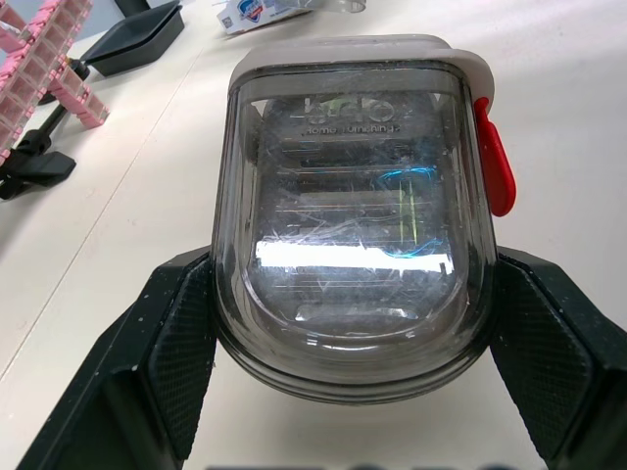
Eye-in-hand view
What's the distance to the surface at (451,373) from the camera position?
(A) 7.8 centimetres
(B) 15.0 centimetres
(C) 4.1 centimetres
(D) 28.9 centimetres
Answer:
A
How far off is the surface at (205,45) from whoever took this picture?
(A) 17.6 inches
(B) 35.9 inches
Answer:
A
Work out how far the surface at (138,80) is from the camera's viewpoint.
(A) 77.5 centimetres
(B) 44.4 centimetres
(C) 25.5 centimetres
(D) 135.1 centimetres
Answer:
B
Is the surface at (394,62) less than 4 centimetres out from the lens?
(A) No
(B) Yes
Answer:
A
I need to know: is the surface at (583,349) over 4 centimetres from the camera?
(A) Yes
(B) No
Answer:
A
